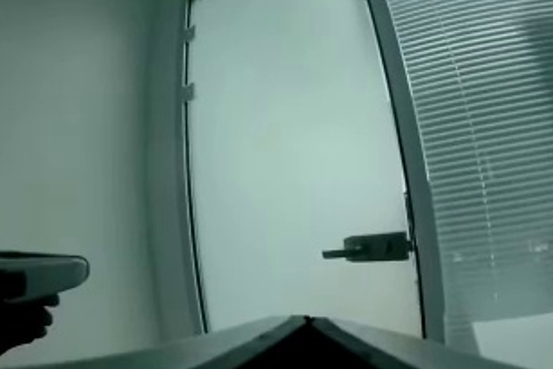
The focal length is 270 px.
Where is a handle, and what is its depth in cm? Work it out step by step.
Location: (368, 249)
Endpoints: (322, 252), (412, 244)
Span in the image = √((412 − 322)² + (252 − 244)²) = 90 px
Actual span ≈ 23.2 cm
Depth = focal length × actual span ÷ span in the image = 270 × 23.2 ÷ 90 = 69.6 cm
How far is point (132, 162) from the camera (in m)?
1.152
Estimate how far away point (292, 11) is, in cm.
95.9
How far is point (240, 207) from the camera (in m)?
0.984
